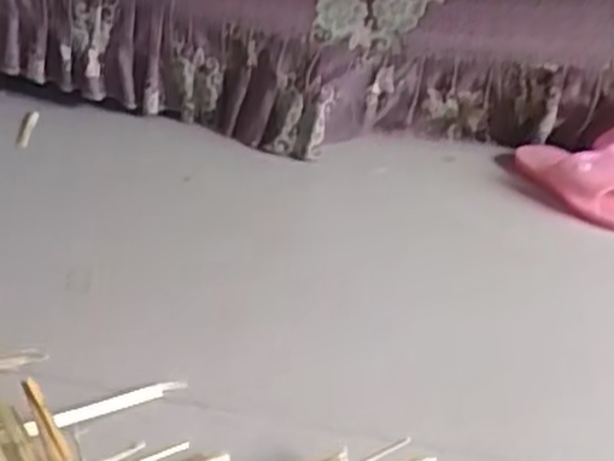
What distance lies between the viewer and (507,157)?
117.4 cm

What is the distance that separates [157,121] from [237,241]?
0.230 m

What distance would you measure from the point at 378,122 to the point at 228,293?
1.152ft

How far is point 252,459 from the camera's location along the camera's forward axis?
27.23 inches

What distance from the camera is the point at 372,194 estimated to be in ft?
3.828

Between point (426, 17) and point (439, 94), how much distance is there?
0.114 m

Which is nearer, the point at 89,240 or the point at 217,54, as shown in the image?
the point at 217,54

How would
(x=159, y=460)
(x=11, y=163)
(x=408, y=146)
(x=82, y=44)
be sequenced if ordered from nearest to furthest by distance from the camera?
(x=159, y=460) < (x=408, y=146) < (x=82, y=44) < (x=11, y=163)

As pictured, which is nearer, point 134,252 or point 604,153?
point 604,153

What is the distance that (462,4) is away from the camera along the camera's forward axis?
3.587ft

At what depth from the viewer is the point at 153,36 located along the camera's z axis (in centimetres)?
137.6

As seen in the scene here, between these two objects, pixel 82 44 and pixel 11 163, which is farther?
pixel 11 163

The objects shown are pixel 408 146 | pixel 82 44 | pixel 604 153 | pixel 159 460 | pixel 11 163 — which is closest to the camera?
pixel 159 460

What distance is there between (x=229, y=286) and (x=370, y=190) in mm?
310

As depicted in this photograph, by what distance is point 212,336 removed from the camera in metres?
1.382

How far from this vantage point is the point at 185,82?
1315mm

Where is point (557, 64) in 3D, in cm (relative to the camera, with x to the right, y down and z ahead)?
(32.2, -21.3, 110.8)

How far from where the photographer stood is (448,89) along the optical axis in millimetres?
1174

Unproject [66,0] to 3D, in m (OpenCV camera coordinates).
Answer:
(-0.353, -0.338, 1.264)

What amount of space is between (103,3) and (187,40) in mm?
135

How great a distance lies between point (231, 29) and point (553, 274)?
546 millimetres

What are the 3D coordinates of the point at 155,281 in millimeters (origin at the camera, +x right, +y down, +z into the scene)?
(-263, 89, 1491)

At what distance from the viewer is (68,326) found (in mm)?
1603
